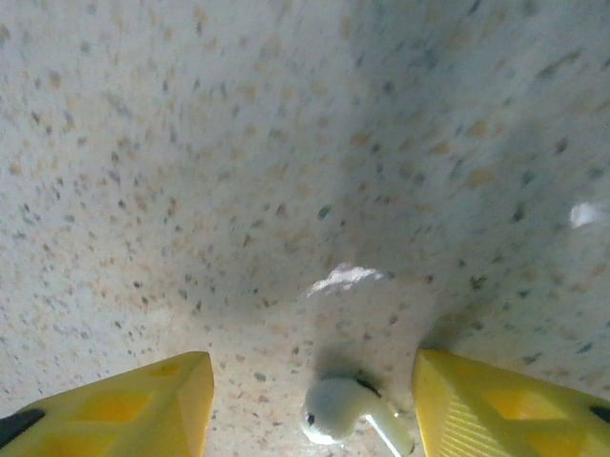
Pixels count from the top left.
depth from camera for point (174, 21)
6.6 centimeters
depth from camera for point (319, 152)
7.0 centimeters
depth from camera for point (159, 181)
8.3 centimeters
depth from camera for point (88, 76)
7.5 centimeters
